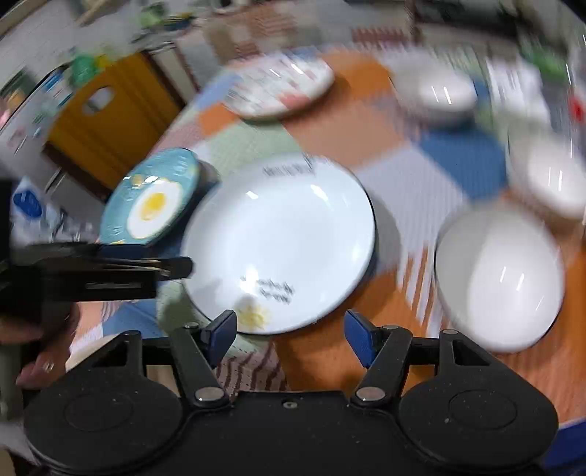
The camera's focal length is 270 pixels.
- dist the white plate located at (278,242) to the surface at (234,40): 1.461 m
- distant one of the surface at (106,112), the surface at (233,143): The surface at (106,112)
